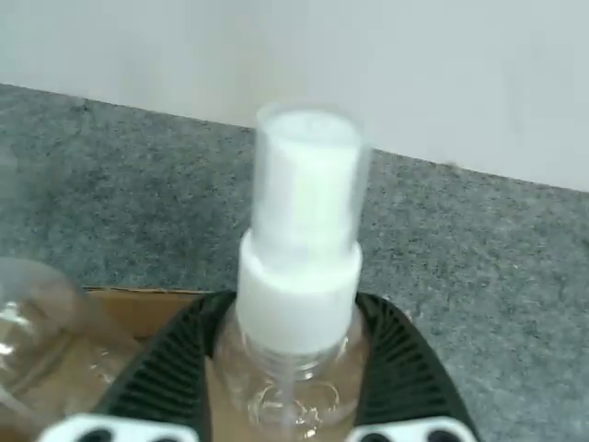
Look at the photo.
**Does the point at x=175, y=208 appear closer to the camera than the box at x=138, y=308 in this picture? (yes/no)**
no

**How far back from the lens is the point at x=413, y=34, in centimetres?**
approx. 19 centimetres

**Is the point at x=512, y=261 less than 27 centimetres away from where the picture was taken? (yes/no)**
yes

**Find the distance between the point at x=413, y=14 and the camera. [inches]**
approx. 7 inches

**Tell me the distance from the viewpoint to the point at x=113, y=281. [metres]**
approx. 0.21 metres

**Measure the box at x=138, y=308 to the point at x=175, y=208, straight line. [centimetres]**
approx. 8 centimetres

